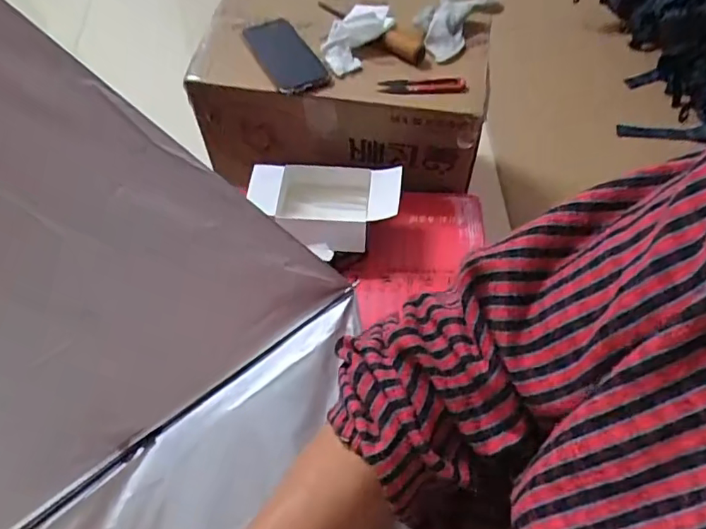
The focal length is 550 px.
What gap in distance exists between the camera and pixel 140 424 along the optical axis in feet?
1.259

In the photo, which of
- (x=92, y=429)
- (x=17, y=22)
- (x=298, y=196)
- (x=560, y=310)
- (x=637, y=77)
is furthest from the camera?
(x=637, y=77)

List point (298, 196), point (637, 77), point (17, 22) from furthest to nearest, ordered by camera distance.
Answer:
point (637, 77), point (298, 196), point (17, 22)

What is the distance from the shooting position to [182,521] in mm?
370

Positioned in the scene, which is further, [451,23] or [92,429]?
[451,23]

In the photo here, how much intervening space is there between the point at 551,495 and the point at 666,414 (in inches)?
2.48

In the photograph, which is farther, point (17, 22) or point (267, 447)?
point (267, 447)

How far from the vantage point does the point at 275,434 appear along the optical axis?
0.395m

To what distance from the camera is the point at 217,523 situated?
1.223 ft

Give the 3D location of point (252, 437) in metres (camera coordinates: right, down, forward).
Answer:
(-0.072, 0.124, 0.392)

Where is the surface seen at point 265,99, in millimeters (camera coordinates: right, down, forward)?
(-119, -225, 750)

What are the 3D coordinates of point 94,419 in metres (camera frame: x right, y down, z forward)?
(-0.176, 0.105, 0.372)

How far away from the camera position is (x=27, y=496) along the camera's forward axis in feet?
1.141

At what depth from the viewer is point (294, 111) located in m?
0.755

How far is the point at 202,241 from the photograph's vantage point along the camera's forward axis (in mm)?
377

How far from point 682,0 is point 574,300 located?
1297 millimetres

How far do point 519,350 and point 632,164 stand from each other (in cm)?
137.1

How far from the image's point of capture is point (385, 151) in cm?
80.7

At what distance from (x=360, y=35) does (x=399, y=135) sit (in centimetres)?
16.1

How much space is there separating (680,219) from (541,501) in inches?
5.29

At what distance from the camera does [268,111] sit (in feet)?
2.499

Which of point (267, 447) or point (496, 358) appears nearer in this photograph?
point (496, 358)

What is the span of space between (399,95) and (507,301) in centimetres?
53.6
